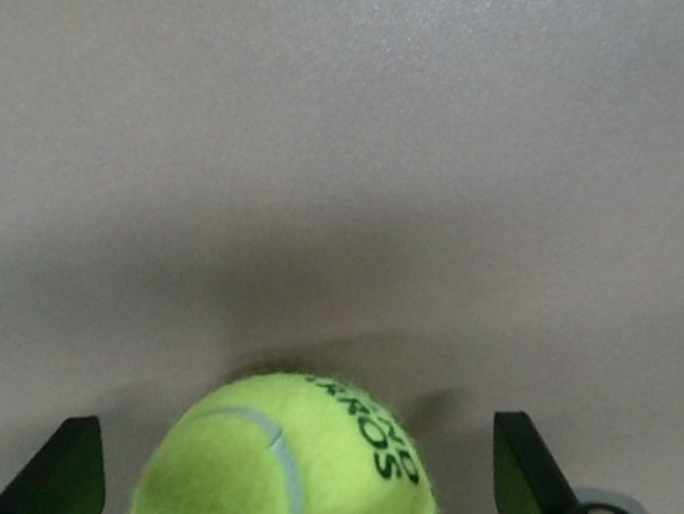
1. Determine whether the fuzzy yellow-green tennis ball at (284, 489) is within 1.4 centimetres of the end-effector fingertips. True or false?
false
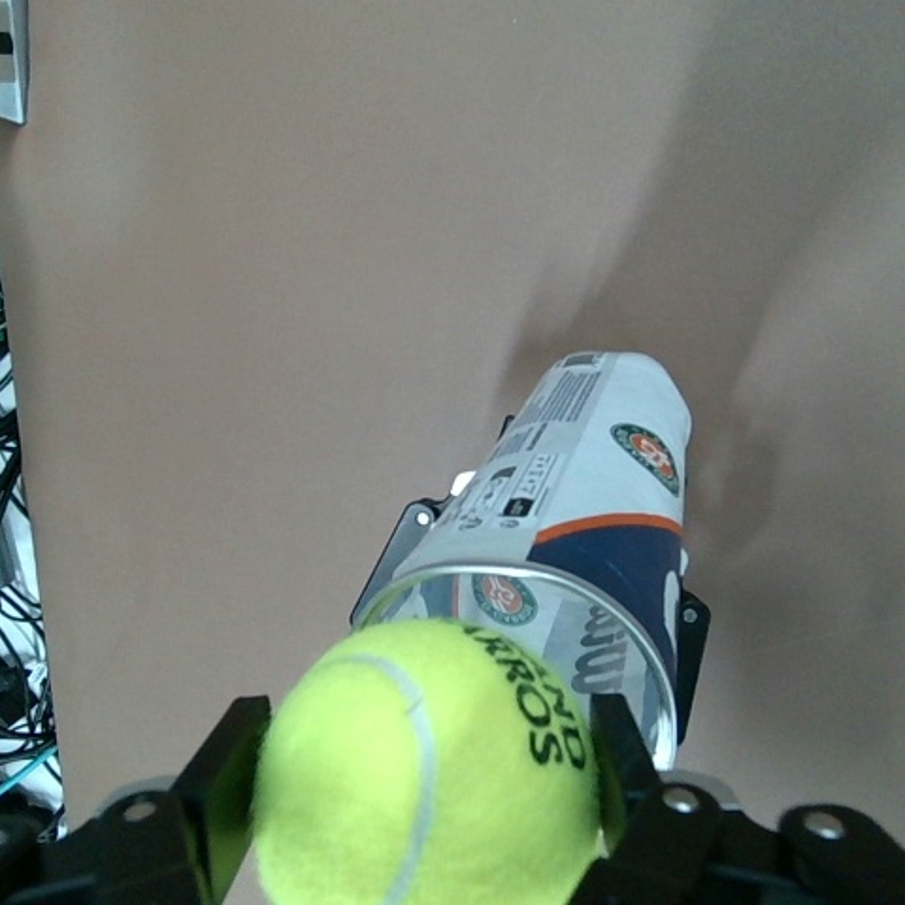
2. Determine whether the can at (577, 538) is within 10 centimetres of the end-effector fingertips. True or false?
true
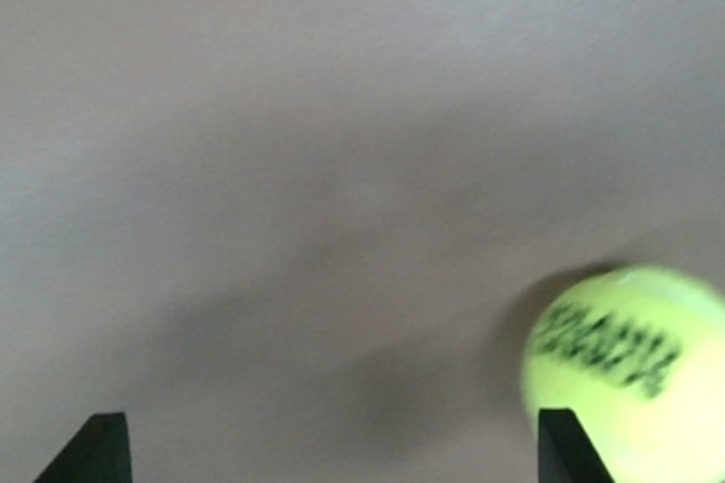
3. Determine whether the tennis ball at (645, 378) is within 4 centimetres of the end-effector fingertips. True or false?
false
